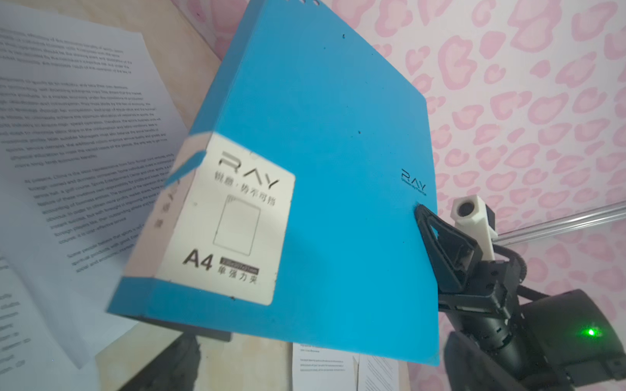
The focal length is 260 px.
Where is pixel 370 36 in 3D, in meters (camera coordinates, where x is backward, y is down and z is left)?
(-0.475, -0.273, -0.106)

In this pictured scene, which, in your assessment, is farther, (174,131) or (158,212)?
(174,131)

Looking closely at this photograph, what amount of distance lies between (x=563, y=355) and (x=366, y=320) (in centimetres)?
20.6

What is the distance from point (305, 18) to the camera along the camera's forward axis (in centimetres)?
23.6

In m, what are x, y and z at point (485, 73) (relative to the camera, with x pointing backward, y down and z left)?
(-0.507, -0.226, -0.344)

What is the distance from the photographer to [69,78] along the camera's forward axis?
264 mm

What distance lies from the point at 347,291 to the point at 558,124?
2.269ft

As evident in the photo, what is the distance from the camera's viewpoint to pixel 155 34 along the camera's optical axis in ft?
1.236

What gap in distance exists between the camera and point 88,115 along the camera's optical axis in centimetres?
26.7

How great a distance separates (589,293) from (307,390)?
0.782 metres

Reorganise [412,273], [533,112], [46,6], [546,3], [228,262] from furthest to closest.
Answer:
[533,112], [546,3], [46,6], [412,273], [228,262]

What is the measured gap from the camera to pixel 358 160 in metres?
0.226

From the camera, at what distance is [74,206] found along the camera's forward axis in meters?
0.232

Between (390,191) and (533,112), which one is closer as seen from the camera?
(390,191)

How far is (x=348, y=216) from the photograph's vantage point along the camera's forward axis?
0.652 ft

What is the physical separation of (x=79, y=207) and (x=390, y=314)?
11.04 inches

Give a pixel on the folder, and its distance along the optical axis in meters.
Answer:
(329, 168), 0.200 meters

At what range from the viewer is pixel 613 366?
0.705 feet
